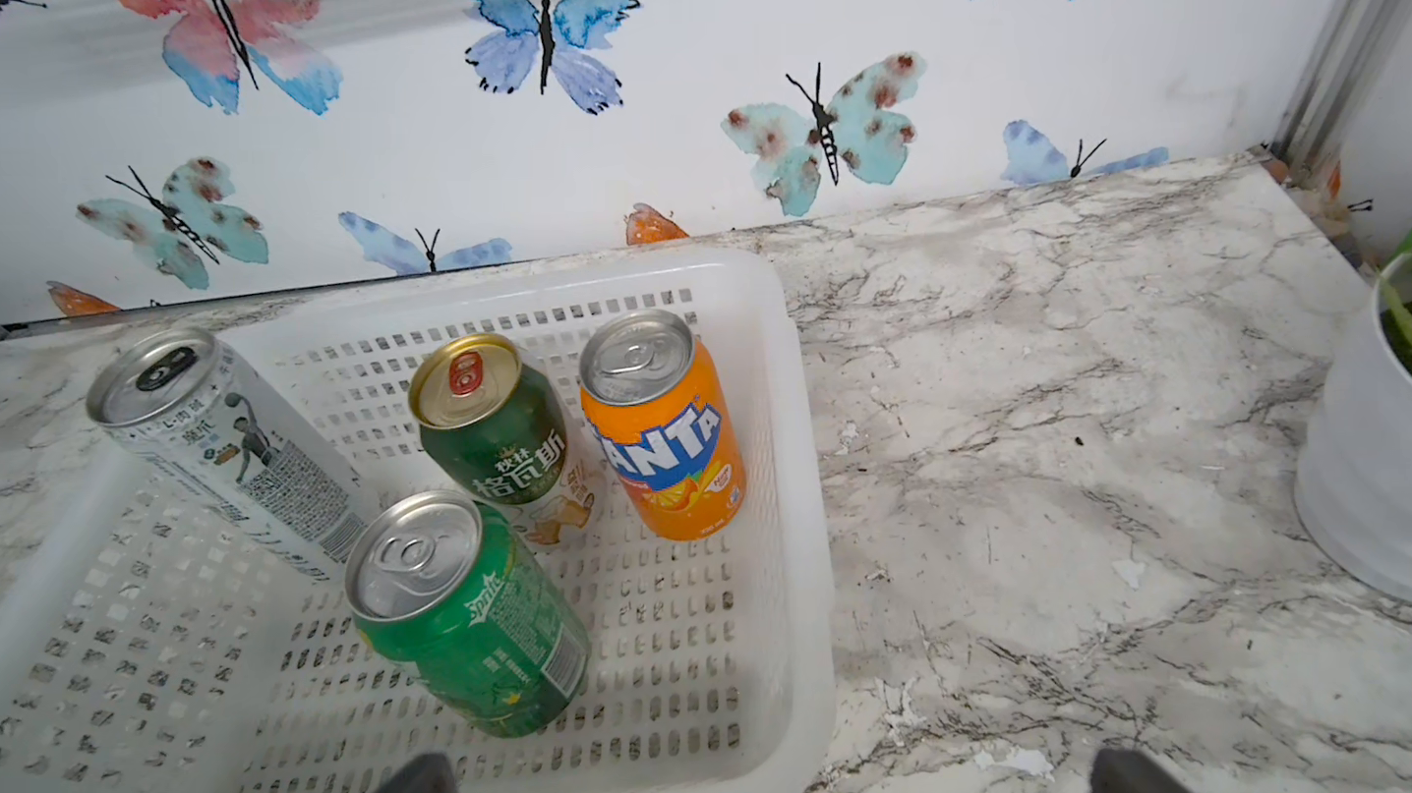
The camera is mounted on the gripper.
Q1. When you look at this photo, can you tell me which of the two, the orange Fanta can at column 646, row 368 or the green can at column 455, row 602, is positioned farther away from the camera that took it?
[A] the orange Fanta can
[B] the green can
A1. A

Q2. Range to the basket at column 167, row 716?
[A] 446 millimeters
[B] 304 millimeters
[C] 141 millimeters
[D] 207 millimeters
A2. B

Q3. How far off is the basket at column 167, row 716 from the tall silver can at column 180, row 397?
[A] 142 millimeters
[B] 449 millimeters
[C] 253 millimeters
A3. A

